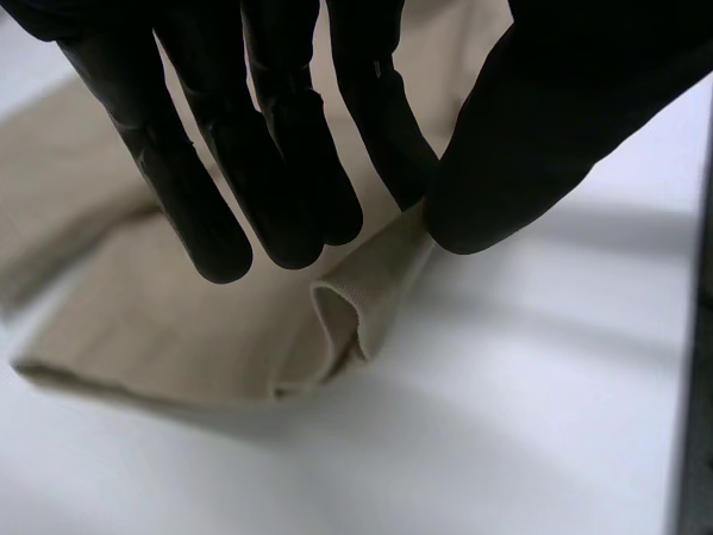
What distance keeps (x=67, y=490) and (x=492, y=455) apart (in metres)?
0.240

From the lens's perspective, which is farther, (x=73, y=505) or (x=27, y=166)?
(x=27, y=166)

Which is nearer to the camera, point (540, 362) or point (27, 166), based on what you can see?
point (540, 362)

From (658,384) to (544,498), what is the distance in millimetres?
82

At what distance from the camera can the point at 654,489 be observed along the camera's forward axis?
0.210 m

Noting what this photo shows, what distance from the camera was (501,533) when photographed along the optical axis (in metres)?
0.212

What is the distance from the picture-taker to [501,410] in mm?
243

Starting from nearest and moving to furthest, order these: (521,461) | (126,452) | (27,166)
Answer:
(521,461), (126,452), (27,166)

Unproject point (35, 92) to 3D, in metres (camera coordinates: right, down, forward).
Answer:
(-0.369, -0.201, 0.527)

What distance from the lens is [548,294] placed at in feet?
0.895

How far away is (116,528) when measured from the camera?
246 millimetres

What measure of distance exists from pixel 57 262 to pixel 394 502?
320mm

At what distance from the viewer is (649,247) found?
0.276m

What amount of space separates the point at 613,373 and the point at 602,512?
6.8 centimetres

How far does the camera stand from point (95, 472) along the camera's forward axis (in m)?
0.267

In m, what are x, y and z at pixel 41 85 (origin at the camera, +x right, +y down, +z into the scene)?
(-0.368, -0.213, 0.536)

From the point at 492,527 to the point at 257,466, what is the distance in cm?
12.3

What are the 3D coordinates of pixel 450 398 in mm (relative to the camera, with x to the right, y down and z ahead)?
(51, 71, 252)

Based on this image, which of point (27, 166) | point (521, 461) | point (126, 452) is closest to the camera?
point (521, 461)

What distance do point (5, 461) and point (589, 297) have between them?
36.4cm

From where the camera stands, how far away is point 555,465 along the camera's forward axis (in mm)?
223

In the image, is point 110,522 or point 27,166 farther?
point 27,166

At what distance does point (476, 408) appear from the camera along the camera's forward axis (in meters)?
0.246
